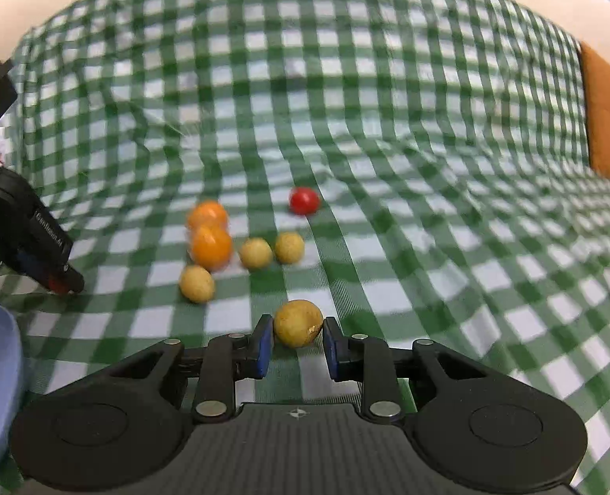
> depth of the point at column 471, row 149
Options: 0.456 m | 0.892 m
0.456 m
> Estimate how far from the lens the point at column 471, row 286 is.
Options: 0.205 m | 0.373 m | 0.678 m
0.205 m
> Find the depth of the point at column 410, row 38.
Options: 0.280 m | 0.607 m | 0.894 m | 0.412 m
0.412 m
> What distance separates the point at column 213, row 489 from the point at column 410, row 38?
Options: 0.603 m | 1.901 m | 0.340 m | 1.070 m
0.603 m
> Does the point at column 263, row 183 lie farther from the camera than the point at column 213, row 489?
Options: Yes | No
Yes
